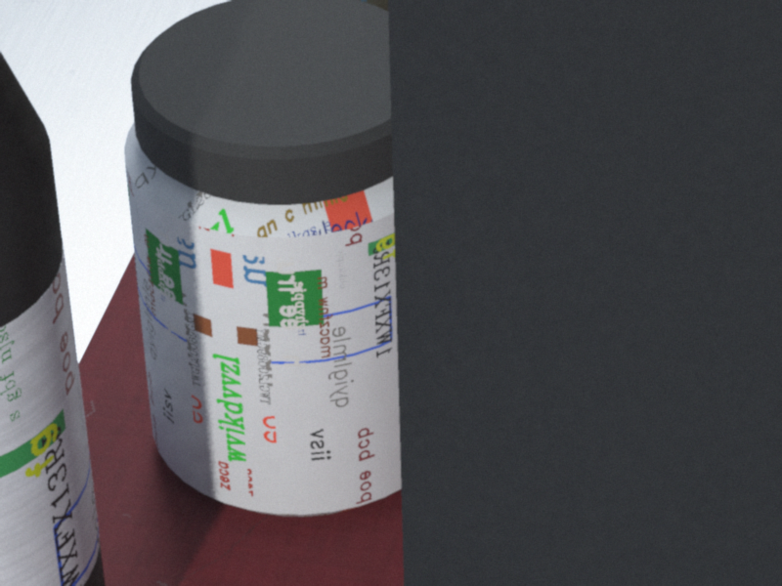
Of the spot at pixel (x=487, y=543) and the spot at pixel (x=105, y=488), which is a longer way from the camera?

the spot at pixel (x=105, y=488)

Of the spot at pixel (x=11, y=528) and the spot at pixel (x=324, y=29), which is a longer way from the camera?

the spot at pixel (x=324, y=29)

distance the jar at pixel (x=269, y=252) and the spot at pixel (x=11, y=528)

8.8 cm

